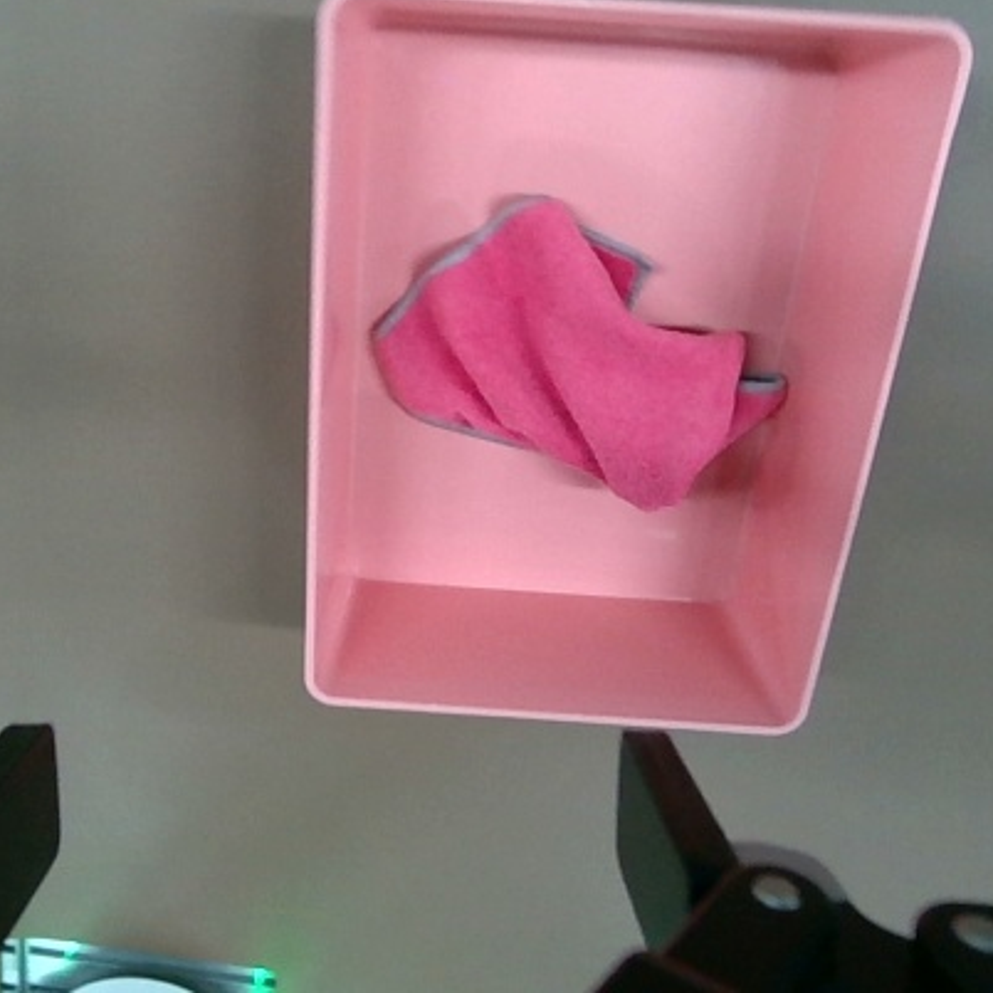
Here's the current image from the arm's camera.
How far forward, along the gripper's axis, is the cloth near (569, 364) from the tips of the jaws (cm)?
30 centimeters.

Which way should you move, and how far in each direction, so you point directly at the cloth near (569, 364) (cm)?
Right 9 centimeters, then up 4 centimeters.

